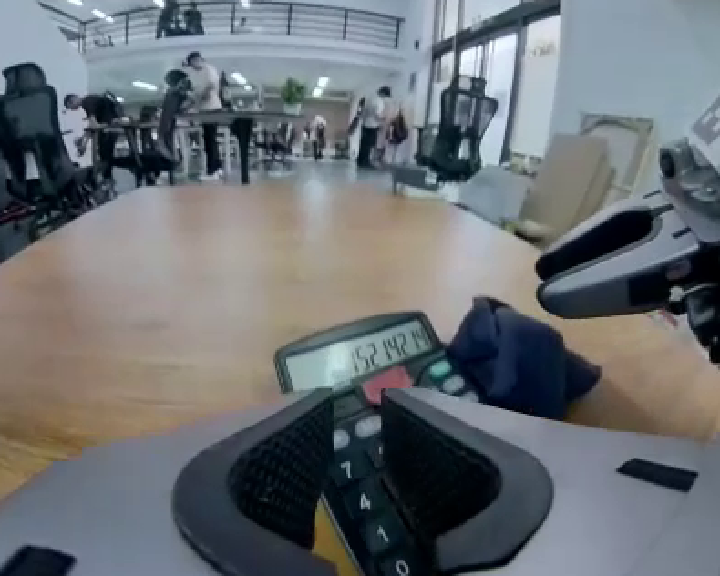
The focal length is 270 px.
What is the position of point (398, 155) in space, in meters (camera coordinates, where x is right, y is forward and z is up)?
(0.771, 5.024, 2.595)

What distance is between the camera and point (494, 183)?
2.481 meters

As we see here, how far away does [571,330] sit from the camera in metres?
0.286

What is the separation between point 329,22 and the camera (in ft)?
12.809

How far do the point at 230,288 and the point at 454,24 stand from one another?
19.485ft

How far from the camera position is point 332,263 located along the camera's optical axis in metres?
0.379

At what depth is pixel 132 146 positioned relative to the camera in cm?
168.5

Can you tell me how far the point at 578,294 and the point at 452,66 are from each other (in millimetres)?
5567

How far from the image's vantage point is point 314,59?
4250mm

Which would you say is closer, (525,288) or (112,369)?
(112,369)

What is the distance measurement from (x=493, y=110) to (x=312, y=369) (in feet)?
8.381

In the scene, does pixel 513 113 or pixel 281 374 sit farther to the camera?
pixel 513 113

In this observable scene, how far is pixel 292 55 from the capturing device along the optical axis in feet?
13.512

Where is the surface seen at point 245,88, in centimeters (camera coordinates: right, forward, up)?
(-232.8, 444.3, 398.2)

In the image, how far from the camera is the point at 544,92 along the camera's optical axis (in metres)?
2.464

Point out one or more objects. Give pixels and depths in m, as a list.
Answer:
- keypad (374,509): 0.110 m

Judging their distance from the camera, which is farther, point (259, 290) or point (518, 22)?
point (518, 22)

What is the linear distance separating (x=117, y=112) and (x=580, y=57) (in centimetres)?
481.5
